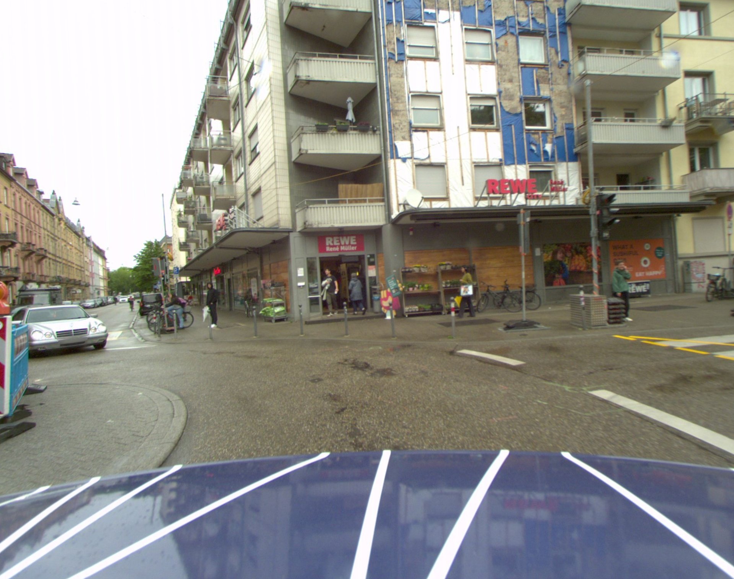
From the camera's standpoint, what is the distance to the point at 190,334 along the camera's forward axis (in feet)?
47.4

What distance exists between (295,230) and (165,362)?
6.59 meters

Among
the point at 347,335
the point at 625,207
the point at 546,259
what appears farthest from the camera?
the point at 546,259

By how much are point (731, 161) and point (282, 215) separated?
2011cm

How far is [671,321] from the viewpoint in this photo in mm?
9179

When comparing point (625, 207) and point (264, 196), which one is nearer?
point (625, 207)

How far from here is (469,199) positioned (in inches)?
523

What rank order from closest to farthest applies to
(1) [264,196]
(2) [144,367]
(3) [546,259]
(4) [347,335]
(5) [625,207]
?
(2) [144,367], (4) [347,335], (5) [625,207], (3) [546,259], (1) [264,196]

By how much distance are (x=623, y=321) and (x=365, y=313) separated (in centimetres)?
804

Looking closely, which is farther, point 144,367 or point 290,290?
point 290,290

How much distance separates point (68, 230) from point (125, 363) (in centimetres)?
8040

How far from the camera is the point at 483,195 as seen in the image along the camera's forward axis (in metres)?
13.4

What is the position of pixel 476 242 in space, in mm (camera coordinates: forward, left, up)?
(13275, -4309, 1836)

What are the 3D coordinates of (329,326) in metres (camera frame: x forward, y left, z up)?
(12.64, 1.30, -1.30)

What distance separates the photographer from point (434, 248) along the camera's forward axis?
13.1 metres

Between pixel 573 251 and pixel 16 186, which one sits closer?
pixel 573 251

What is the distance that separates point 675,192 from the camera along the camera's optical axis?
522 inches

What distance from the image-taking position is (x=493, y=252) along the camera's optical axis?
1338 cm

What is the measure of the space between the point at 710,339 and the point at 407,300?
8.33 m

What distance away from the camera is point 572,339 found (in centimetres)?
773

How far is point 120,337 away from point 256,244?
6960 millimetres

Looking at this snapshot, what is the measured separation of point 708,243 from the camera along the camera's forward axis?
14604 mm

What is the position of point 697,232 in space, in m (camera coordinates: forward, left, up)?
(14.53, -14.72, 2.55)
